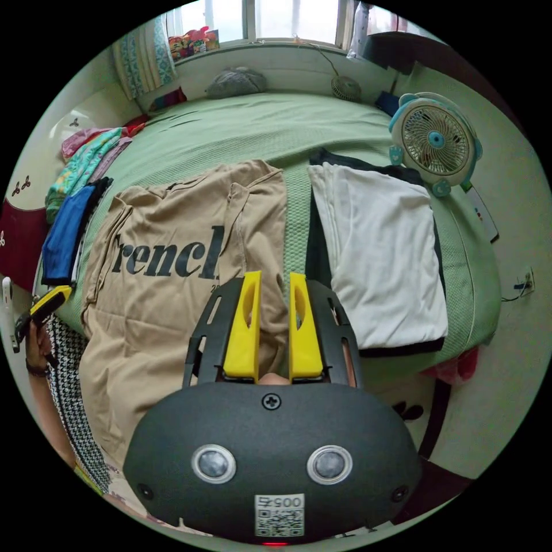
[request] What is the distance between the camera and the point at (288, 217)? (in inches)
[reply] 10.4 in
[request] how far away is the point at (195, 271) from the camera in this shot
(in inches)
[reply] 9.5 in
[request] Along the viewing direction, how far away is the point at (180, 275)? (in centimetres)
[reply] 24.0 cm
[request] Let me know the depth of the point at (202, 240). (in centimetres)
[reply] 26.1 cm
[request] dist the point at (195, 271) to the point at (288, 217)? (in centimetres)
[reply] 18.0 cm
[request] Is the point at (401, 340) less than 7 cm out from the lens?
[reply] no
